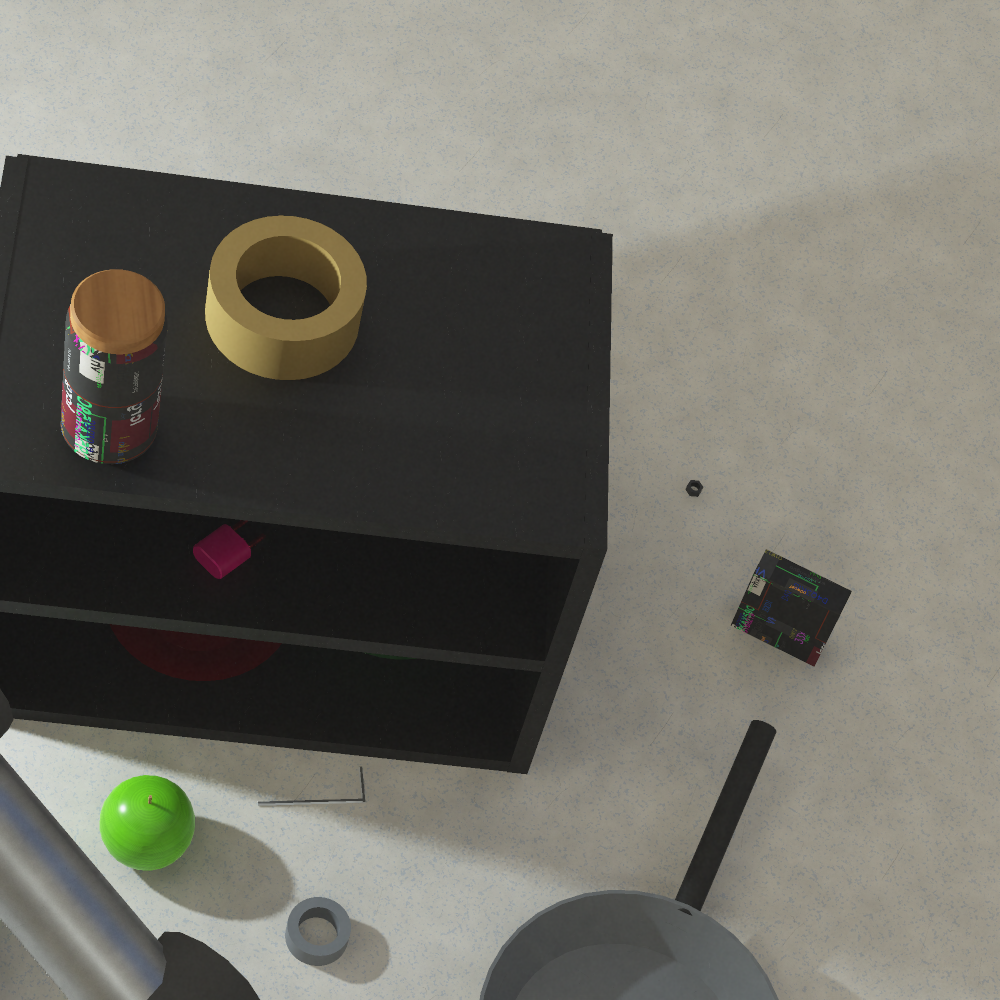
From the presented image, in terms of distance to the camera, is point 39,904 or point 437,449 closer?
point 39,904

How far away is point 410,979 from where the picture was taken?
2.172m

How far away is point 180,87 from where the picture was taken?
8.614ft

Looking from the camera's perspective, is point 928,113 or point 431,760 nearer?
point 431,760

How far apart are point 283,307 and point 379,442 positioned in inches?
5.31

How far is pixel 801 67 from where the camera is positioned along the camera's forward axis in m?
2.765

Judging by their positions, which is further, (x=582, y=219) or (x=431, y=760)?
(x=582, y=219)

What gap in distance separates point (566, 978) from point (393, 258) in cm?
57.3

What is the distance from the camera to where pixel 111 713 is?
7.342 ft

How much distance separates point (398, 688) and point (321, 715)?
69mm

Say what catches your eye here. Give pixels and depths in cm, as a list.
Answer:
- plug [224,549]: 212.2 cm

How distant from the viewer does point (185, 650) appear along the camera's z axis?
227.4 centimetres

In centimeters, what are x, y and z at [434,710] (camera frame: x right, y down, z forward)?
(-5.3, 17.1, 228.6)

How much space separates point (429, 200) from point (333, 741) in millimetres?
585

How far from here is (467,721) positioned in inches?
89.96

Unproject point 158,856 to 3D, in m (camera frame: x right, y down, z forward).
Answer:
(-0.260, 0.272, 2.146)

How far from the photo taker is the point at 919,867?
2296 mm

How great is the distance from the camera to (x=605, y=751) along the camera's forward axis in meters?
2.309
